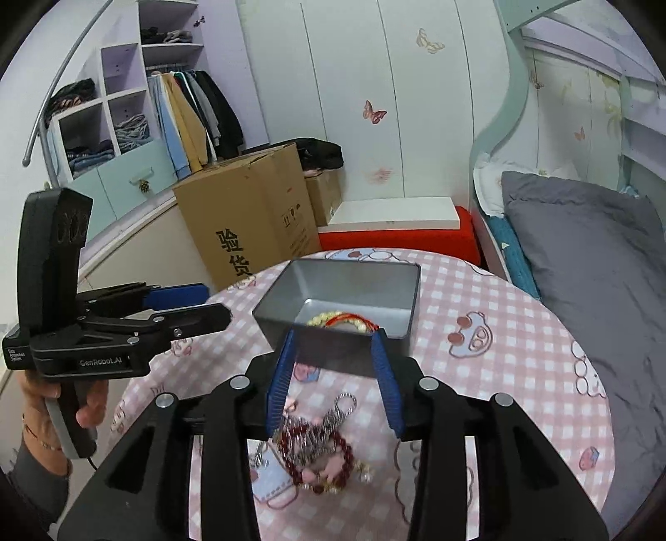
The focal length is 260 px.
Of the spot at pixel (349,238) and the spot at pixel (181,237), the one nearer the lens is the spot at pixel (181,237).
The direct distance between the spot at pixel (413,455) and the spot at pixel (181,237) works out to 43 inches.
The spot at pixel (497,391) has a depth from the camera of 7 inches.
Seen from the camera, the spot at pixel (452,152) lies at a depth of 44 inches.
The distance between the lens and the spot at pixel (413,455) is 6 inches.
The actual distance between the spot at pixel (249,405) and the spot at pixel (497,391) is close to 8 inches.
